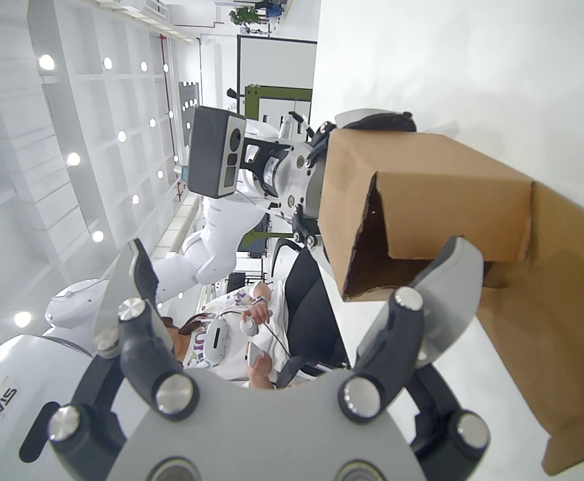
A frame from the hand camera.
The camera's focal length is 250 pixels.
Prompt: Estimate depth: the surface at (306, 365). Use a full sentence.
Response: The camera depth at the surface at (306, 365) is 80.9 cm.

Prompt: What's the straight distance from the surface at (367, 148) over to the surface at (48, 193)? Use a full sentence.
Response: A straight line from the surface at (367, 148) to the surface at (48, 193) would be 558.3 cm long.

Prompt: Tell me the distance between the surface at (469, 210) and the surface at (47, 193). Use a full sentence.
Response: In the real scene, the surface at (469, 210) and the surface at (47, 193) are separated by 560.3 cm, point to point.

Prompt: Quick one: depth of the surface at (117, 354)? Use a full sentence.
Response: The surface at (117, 354) is at a depth of 7.4 cm.

Prompt: Tell me if the surface at (469, 210) is farther away than the surface at (367, 148). Answer yes or no.
Response: No

Prompt: Find the depth of the surface at (48, 193). Use a full sentence.
Response: Relative to the camera, the surface at (48, 193) sits at a depth of 374.7 cm.

